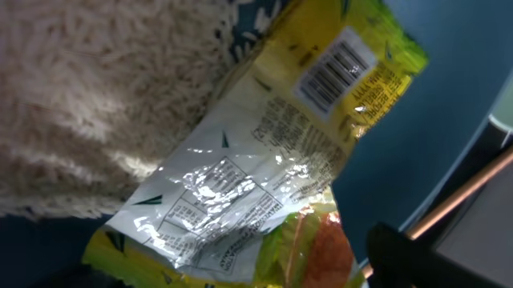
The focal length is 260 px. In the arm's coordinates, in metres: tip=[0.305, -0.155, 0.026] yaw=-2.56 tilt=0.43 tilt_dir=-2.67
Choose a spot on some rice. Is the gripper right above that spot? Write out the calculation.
Rice: at (127, 112)
Going straight down, the gripper lands at: (255, 236)
Gap right in the image ≈ -0.034 m
Gap up in the image ≈ 0.044 m
Image right, in the arm's axes = (cos(yaw), sin(yaw)) = (cos(-2.56), sin(-2.56)) = (-0.836, -0.549)
Image up, in the arm's axes = (-sin(yaw), cos(yaw)) = (0.549, -0.836)
Move = gap right * image right + gap up * image up = -0.034 * (-0.836, -0.549) + 0.044 * (0.549, -0.836) = (0.053, -0.018) m
Goal = tip + move = (0.305, -0.155) + (0.053, -0.018) = (0.358, -0.173) m
Length of the move = sqrt(0.053^2 + (-0.018)^2) = 0.056 m
Lined up (within 0.02 m)? 0.056 >= 0.02, so no
